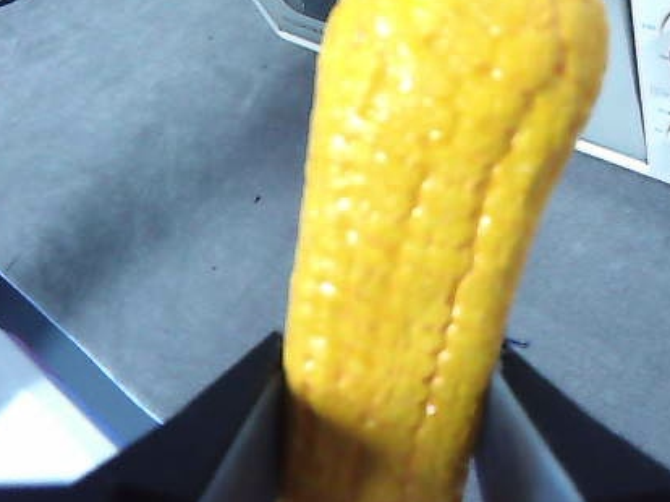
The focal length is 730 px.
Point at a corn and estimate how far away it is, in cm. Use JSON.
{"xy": [465, 49], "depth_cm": 8.7}
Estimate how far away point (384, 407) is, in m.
0.101
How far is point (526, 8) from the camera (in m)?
0.088
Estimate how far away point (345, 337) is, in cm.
10.0
